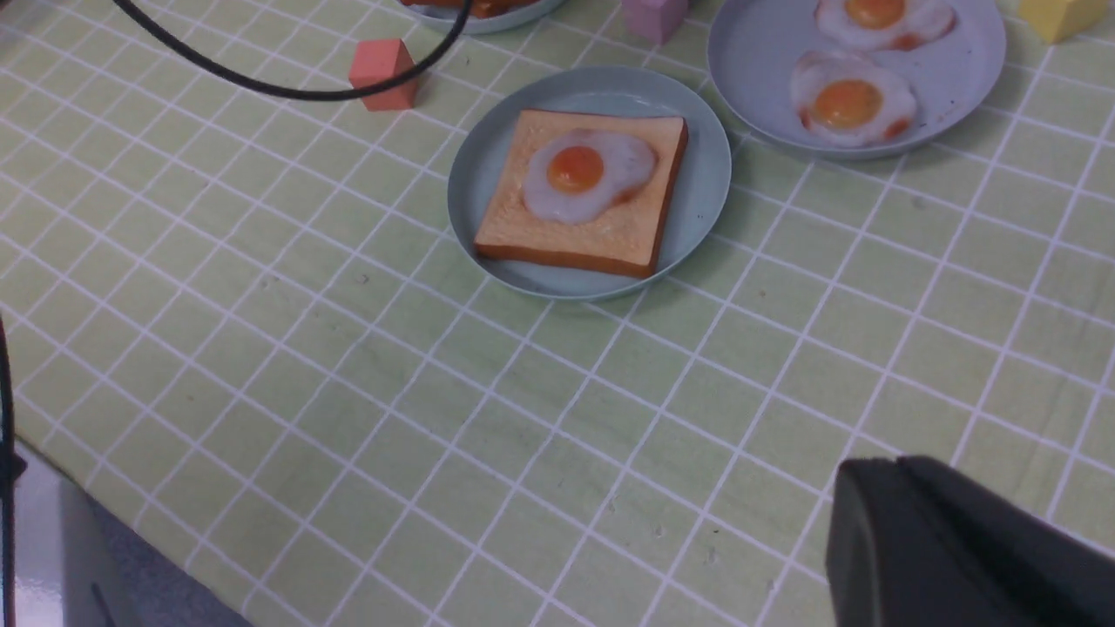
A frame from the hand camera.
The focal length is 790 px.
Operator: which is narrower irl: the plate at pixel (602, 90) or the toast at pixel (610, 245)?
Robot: The toast.
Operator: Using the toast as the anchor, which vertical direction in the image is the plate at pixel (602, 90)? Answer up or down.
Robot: Up.
